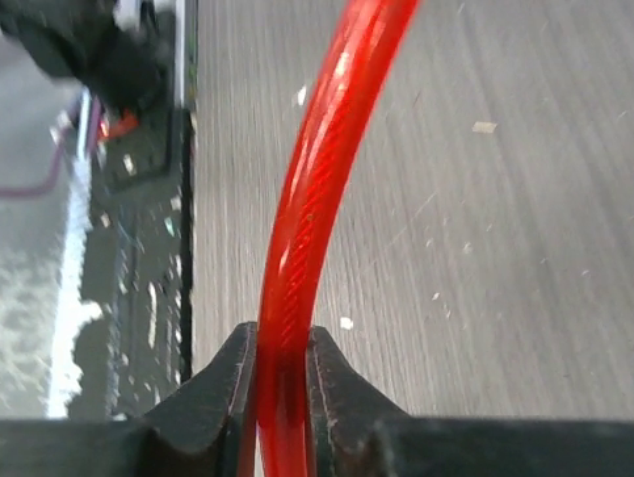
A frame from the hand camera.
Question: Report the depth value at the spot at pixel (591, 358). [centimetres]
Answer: Maybe 26.3 centimetres.

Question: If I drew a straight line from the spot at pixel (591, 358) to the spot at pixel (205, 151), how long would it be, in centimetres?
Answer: Somewhere around 31.6 centimetres.

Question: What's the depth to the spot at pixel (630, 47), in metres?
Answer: Estimated at 0.322 metres.

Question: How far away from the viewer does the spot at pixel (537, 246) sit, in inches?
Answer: The depth is 11.6 inches.

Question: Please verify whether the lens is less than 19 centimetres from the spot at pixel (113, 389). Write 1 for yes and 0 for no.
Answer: 0

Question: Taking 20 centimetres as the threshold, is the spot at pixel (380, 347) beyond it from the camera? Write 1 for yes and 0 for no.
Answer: 1

